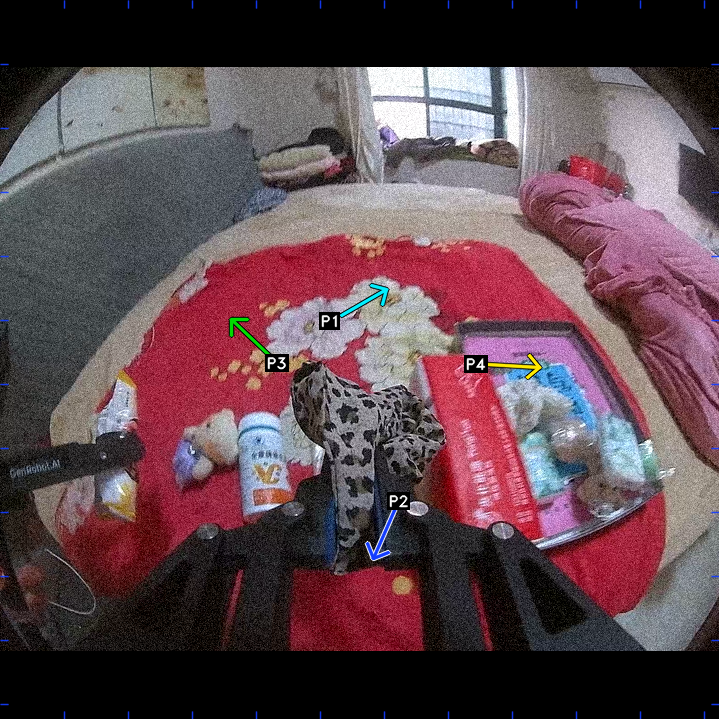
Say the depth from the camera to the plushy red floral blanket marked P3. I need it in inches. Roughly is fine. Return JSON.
{"value_in": 19}
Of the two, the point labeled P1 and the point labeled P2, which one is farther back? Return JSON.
{"value": "point labeled P1"}
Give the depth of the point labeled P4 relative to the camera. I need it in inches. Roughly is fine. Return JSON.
{"value_in": 13}
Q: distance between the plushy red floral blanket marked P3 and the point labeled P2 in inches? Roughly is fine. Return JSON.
{"value_in": 19}
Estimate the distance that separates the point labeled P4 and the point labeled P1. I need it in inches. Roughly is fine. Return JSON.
{"value_in": 12}
